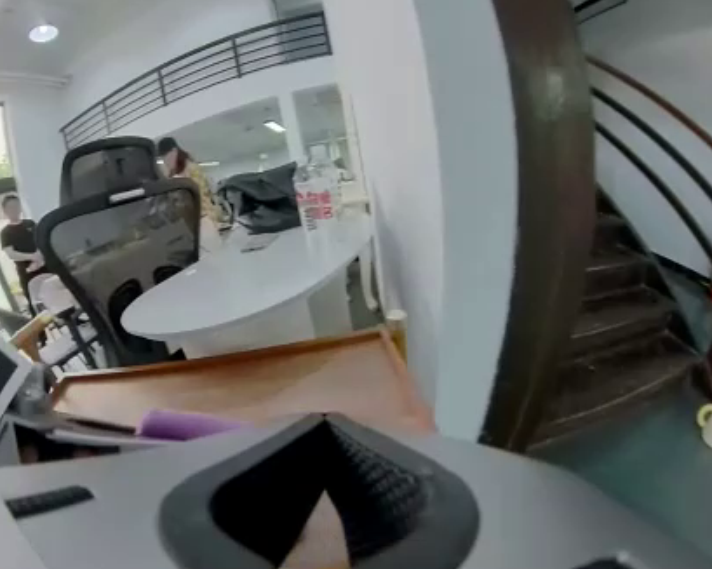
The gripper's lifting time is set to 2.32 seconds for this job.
Looking at this photo, would you say point (446, 265) is nearer to the camera than the point located at (183, 423)? no
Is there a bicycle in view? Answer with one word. No
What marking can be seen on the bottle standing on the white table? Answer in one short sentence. It has red markings on its label.
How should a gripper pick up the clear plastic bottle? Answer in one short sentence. Grip it gently around the middle and keep it upright so it doesn't get crushed or tip over.
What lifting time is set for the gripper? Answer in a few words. 2.32 seconds
